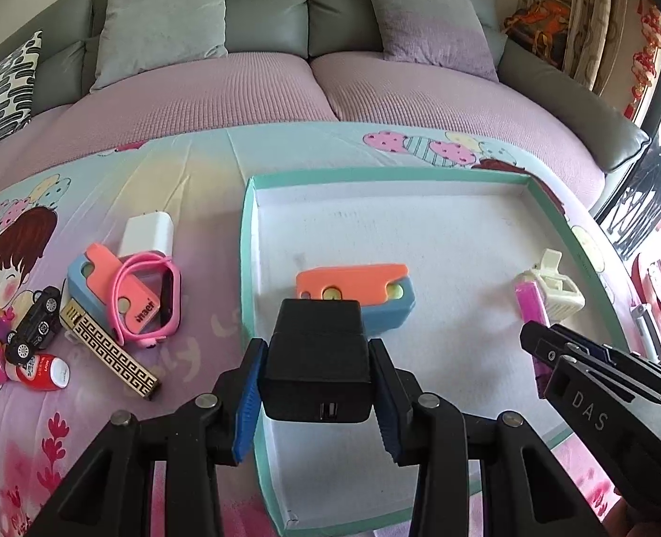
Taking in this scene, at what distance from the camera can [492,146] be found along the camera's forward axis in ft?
1.156

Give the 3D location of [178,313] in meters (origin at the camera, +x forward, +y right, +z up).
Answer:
(0.166, -0.096, -0.029)

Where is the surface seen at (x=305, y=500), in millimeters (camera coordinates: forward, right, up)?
(117, -11, -122)

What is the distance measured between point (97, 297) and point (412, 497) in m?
0.223

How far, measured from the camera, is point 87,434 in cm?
11.3

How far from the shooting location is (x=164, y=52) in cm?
49.9

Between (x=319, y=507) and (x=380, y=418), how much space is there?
0.270 ft

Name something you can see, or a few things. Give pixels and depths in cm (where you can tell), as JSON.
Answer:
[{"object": "gold patterned bar", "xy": [109, 353], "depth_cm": 12.8}, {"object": "pink watch", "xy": [149, 300], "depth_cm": 15.9}, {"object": "orange-and-blue toy", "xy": [357, 295]}, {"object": "lighter", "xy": [529, 306], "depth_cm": 15.9}, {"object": "black USB charger", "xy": [317, 368], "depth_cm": 10.0}, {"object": "black toy car", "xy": [35, 323]}]

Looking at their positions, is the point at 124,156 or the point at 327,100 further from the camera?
the point at 327,100

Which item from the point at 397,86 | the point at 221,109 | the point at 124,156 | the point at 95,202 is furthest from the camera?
the point at 397,86

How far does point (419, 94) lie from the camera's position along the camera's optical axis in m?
0.449

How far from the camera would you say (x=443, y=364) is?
16.5 cm

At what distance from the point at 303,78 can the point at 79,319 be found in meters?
0.587

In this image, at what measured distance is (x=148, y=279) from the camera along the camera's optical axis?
17.2cm

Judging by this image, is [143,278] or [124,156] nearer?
[143,278]

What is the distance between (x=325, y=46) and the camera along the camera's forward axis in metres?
0.704

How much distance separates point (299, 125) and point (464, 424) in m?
0.351

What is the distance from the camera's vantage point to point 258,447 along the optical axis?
11.1cm
